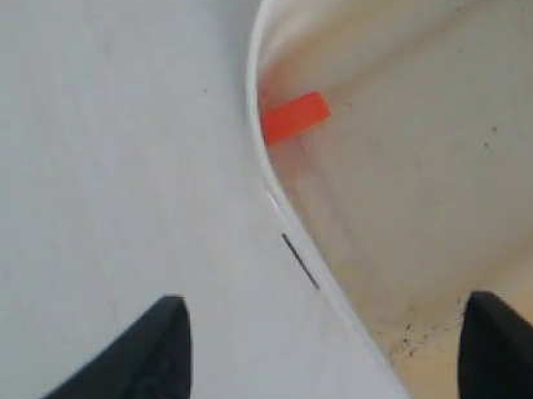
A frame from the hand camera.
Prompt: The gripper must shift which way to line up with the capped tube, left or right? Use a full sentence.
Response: Aligning the TCP with the capped tube requires a shift to the left.

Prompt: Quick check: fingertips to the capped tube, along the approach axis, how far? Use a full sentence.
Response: Moving straight along its axis, the tool tip reaches the level of the capped tube after 17.3 centimetres.

